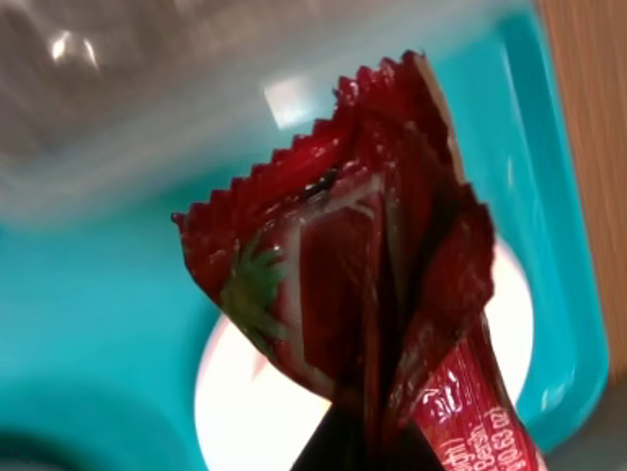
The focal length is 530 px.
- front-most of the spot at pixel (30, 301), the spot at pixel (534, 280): The spot at pixel (30, 301)
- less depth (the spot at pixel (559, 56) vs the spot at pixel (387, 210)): The spot at pixel (387, 210)
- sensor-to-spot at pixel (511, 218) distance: 286 millimeters
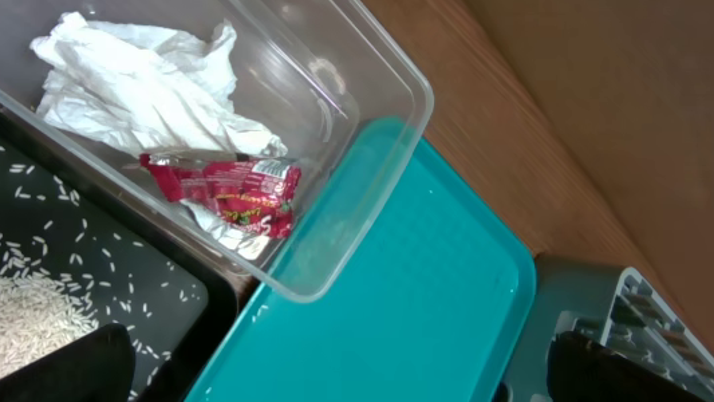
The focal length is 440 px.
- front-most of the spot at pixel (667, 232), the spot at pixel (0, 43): The spot at pixel (0, 43)
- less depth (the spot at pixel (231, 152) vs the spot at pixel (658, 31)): The spot at pixel (231, 152)
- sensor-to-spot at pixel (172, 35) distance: 300 millimeters
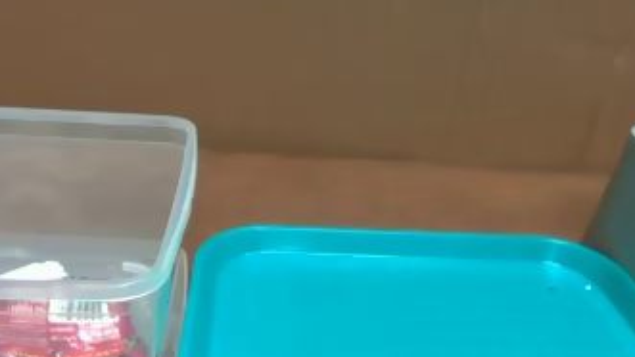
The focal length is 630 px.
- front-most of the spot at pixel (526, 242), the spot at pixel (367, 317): The spot at pixel (367, 317)
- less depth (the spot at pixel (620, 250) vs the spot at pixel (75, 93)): The spot at pixel (620, 250)
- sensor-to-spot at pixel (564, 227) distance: 542 millimeters
